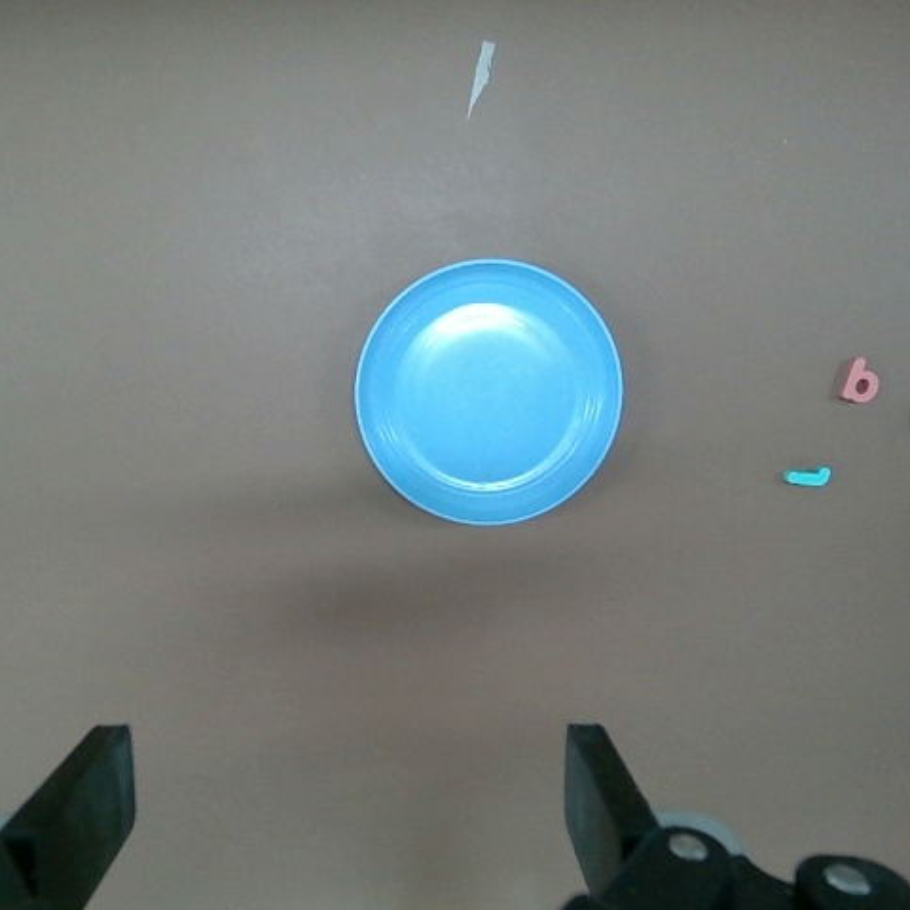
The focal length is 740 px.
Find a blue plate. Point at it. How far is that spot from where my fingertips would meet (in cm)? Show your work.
Where the fingertips would meet: at (352, 741), depth ≈ 16.4 cm
Blue plate: at (488, 383), depth ≈ 55.9 cm
Ahead = object depth - fingertip depth = 55.9 - 16.4 = 39.5 cm
Right of the fingertips ≈ 7.8 cm
Down from the fingertips ≈ -12.2 cm
Straight-line distance = sqrt(ahead^2 + right^2 + down^2) = sqrt(39.5^2 + 7.8^2 + (-12.2)^2) = 42.1 cm
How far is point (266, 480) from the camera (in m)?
0.581
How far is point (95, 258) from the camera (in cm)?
55.6
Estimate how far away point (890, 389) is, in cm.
56.4
